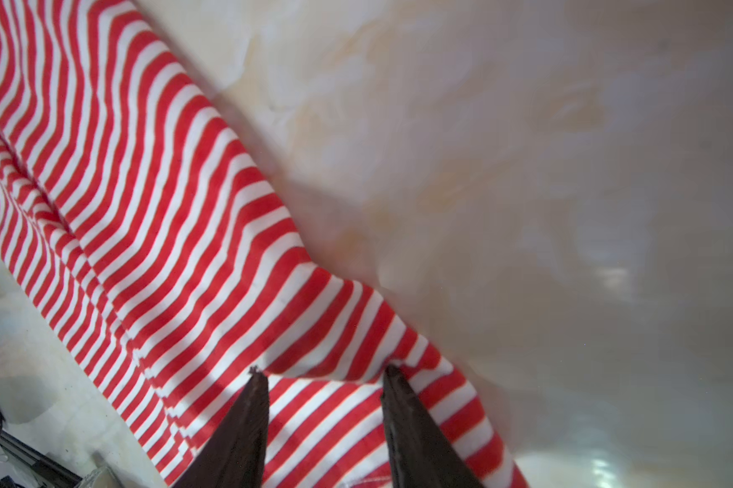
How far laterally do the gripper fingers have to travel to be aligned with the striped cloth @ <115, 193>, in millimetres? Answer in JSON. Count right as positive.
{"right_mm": -88}
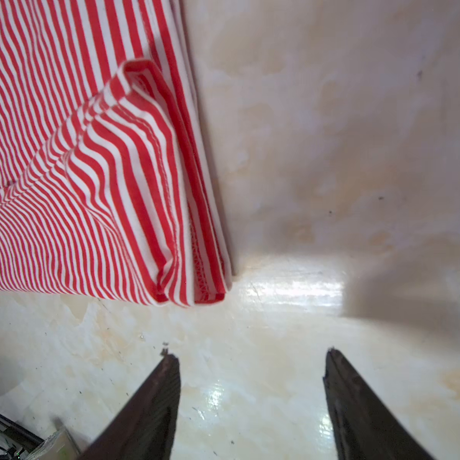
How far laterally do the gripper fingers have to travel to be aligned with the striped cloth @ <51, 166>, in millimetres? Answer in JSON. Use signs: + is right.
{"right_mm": -131}
